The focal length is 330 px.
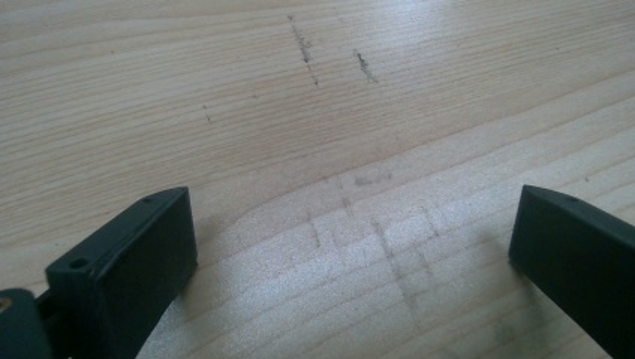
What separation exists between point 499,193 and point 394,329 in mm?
56

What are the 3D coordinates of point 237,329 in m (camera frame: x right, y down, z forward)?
(-0.022, 0.041, 0.089)

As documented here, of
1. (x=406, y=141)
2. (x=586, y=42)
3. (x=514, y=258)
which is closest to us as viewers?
(x=514, y=258)

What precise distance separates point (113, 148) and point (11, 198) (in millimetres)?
34

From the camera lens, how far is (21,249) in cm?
9.9

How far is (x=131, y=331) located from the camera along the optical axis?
0.061 metres

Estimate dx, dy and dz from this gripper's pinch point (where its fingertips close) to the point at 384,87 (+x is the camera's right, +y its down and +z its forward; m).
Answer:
(0.016, -0.043, 0.012)

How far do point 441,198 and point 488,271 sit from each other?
0.026m

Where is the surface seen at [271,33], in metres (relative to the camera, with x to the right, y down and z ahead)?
(-0.020, -0.063, 0.139)

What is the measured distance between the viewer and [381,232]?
10.0 cm

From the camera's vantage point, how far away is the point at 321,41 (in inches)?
5.38

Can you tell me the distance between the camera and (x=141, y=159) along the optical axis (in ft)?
0.369

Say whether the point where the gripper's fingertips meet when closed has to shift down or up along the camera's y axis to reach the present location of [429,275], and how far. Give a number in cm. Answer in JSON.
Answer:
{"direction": "down", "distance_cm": 2.1}

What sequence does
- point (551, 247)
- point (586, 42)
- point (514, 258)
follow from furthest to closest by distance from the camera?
point (586, 42)
point (514, 258)
point (551, 247)

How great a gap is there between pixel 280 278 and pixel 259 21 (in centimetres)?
11.0

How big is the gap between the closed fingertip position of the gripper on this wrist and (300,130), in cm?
3.0

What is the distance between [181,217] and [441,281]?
0.073 meters

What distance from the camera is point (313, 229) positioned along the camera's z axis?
10.1 centimetres

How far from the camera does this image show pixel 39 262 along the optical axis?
97 mm

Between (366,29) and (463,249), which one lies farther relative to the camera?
(366,29)

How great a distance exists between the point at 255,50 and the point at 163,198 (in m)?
0.082

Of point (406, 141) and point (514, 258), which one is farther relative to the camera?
point (406, 141)

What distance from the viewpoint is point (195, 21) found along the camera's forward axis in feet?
0.468

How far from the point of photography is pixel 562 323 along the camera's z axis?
8.9 centimetres

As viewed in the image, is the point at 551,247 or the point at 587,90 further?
the point at 587,90

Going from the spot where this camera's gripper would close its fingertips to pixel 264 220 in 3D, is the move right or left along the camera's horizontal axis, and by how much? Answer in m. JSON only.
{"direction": "left", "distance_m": 0.027}

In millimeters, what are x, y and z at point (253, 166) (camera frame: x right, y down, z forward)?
(-22, -4, 111)
